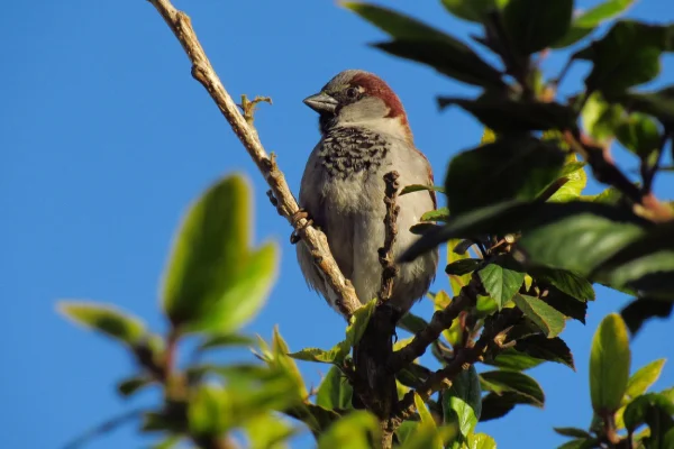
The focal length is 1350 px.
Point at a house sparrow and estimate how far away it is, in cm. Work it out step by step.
Pixel: (360, 191)
Edges: (353, 70), (393, 386)
Span in pixels = √((393 - 353)² + (386 - 70)²) = 319 px
Physical span ≈ 14.3 cm
Depth = focal length × physical span / span in pixels = 1350 × 14.3 / 319 = 60.5 cm
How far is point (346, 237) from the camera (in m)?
0.595
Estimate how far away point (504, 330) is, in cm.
42.2
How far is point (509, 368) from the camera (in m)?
0.438
